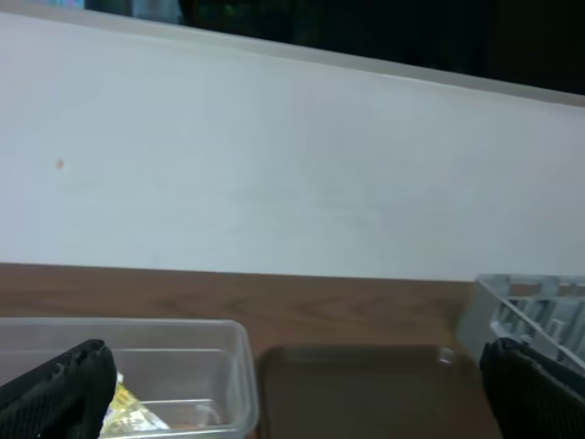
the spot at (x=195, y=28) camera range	55.8 cm
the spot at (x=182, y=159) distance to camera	60.7 cm
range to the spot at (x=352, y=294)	68.2 cm
